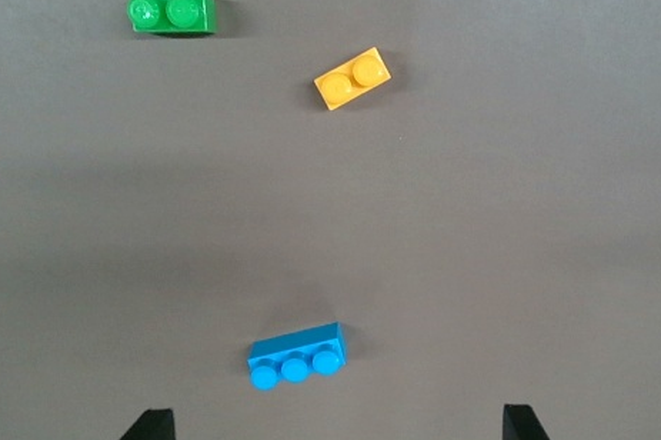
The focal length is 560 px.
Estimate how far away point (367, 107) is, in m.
0.535
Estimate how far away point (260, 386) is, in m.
0.549
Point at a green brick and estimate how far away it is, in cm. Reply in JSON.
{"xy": [154, 12], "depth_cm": 45.2}
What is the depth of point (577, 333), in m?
0.613
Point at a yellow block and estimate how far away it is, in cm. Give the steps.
Pixel: (349, 80)
Endpoints: (323, 95), (383, 62)
Span in the image = sqrt((383 - 323)^2 + (95 - 62)^2) = 68 px
Actual span ≈ 5.9 cm
Depth = focal length * actual span / span in the image = 560 * 5.9 / 68 = 48.6 cm
